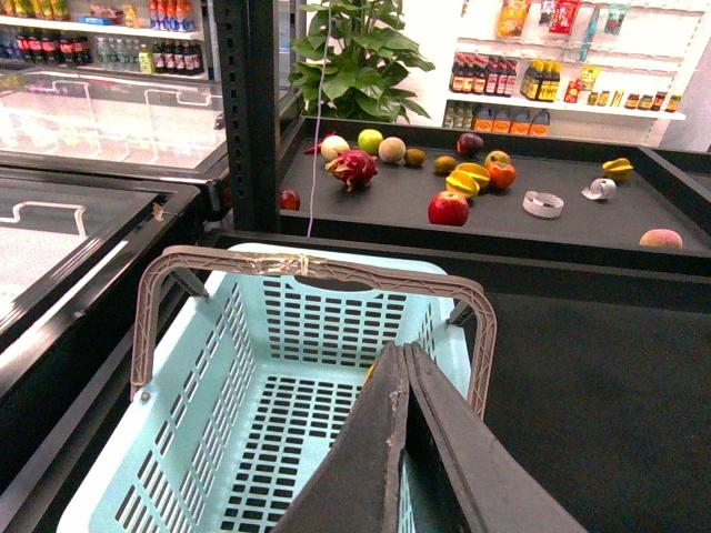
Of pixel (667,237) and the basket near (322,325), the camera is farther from pixel (667,237).
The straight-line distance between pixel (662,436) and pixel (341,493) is 733 millimeters.
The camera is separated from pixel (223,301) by 520 millimeters.
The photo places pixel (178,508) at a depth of 410 millimeters.
